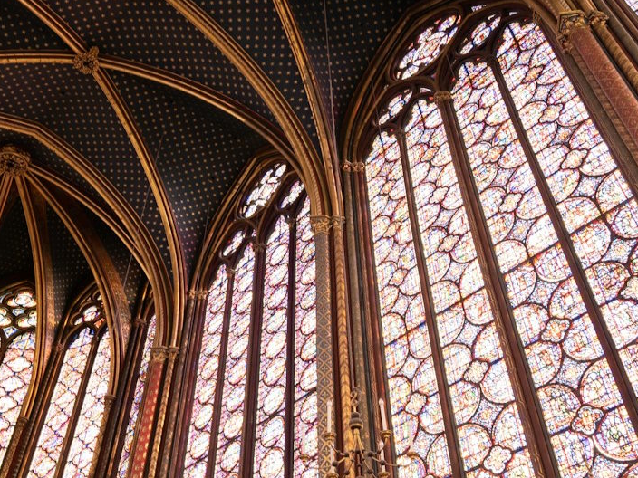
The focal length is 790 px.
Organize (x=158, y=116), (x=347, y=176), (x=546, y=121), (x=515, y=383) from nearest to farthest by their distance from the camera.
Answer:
1. (x=515, y=383)
2. (x=546, y=121)
3. (x=347, y=176)
4. (x=158, y=116)

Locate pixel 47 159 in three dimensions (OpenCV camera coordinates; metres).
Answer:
(-5.33, -1.52, 15.51)

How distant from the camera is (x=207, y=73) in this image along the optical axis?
1337cm

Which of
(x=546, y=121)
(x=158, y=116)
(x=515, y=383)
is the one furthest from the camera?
(x=158, y=116)

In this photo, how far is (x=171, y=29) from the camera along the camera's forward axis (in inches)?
514

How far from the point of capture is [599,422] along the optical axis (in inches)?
255

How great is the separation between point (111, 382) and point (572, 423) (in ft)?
31.2

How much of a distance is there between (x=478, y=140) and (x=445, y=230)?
55.5 inches

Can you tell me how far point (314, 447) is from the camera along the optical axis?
9.11m

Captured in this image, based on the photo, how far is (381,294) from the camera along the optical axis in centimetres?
984

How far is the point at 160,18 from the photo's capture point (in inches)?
511

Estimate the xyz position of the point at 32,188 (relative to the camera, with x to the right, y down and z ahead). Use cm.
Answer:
(-573, -97, 1574)

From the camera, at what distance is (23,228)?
1692 centimetres

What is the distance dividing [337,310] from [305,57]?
4.75 m

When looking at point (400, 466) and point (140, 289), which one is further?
point (140, 289)

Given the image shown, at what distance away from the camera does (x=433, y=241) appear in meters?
9.61

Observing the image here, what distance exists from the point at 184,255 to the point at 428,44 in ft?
18.4

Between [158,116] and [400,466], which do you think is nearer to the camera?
[400,466]

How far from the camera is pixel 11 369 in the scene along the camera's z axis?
15.9 meters

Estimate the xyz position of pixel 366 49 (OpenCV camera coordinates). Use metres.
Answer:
(0.75, -3.03, 13.08)

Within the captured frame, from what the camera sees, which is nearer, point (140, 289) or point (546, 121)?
point (546, 121)

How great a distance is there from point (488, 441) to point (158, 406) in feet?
20.2

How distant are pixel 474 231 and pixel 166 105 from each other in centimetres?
716
